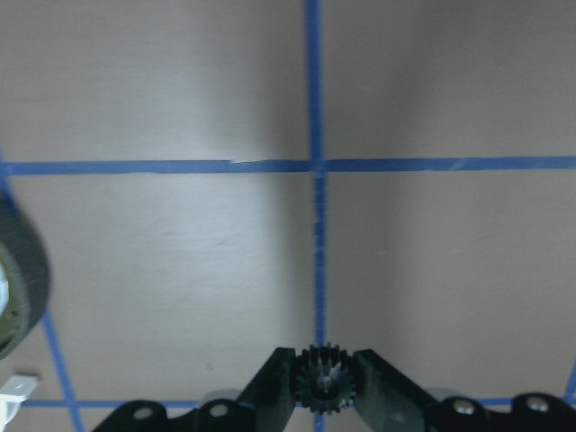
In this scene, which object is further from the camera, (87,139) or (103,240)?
(103,240)

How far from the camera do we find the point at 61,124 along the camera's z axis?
30.5cm

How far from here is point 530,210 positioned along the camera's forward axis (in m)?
0.330

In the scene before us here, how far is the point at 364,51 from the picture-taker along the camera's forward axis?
0.932ft

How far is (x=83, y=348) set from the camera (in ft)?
1.271

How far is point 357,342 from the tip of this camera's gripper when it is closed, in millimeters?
237

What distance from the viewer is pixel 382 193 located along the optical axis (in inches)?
12.82

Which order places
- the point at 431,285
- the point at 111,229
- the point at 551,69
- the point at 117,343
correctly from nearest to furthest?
the point at 551,69
the point at 111,229
the point at 431,285
the point at 117,343

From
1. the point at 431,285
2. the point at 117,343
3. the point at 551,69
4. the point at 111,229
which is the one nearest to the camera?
the point at 551,69

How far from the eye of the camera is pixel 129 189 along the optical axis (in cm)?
32.5

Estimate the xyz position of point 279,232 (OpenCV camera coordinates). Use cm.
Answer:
(-0.9, 1.2, 34.0)

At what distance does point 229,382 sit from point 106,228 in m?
0.189

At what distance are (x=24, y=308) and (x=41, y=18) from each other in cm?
21.5

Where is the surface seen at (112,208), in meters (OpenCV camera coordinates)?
(-0.141, -0.007, 0.330)

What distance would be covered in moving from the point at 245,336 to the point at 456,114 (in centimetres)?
25.7

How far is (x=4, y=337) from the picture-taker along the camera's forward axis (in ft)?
1.091

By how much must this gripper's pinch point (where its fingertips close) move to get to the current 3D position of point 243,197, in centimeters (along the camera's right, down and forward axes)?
(-4.9, -7.3, 16.7)

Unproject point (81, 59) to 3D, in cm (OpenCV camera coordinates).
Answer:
(-14.4, -10.9, 28.7)

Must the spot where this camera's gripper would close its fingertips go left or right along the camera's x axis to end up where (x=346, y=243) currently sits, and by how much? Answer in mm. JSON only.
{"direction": "right", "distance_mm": 34}

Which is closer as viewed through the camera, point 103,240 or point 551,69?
point 551,69

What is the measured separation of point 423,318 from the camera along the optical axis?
373 millimetres

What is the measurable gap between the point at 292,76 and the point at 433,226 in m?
0.162

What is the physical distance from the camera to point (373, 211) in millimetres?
332

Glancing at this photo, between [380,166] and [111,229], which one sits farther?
[111,229]

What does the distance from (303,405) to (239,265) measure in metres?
0.244

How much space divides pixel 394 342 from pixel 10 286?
32.4 centimetres

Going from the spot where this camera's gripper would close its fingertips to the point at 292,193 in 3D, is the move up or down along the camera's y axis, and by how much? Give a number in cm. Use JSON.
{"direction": "up", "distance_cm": 7.6}
